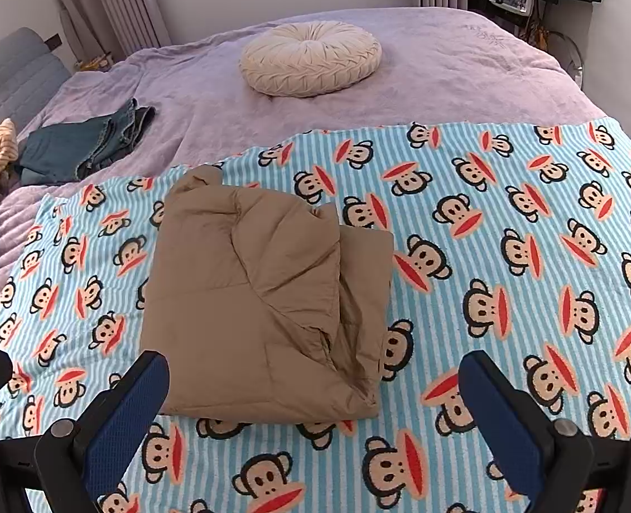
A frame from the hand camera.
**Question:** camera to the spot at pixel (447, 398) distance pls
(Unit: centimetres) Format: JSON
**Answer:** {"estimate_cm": 34.0}

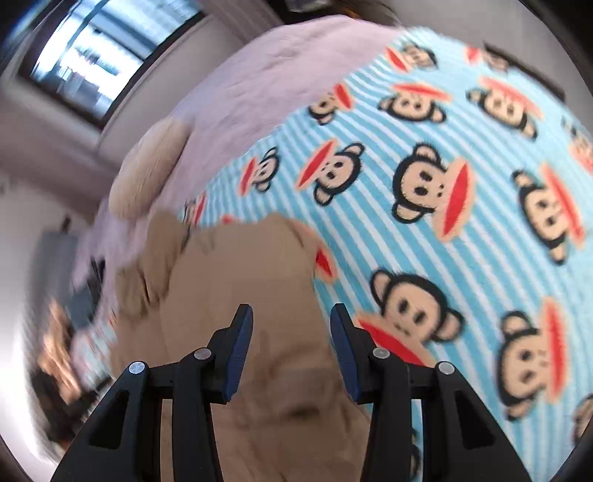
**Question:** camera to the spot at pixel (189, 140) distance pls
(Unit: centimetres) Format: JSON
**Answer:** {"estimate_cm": 56.7}

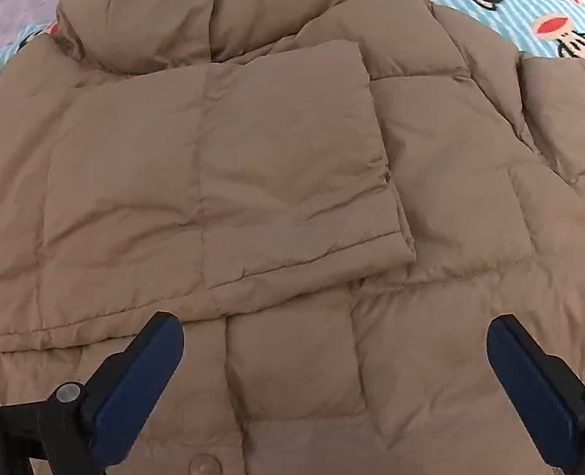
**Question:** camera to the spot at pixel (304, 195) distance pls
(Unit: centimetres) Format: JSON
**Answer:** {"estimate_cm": 17.4}

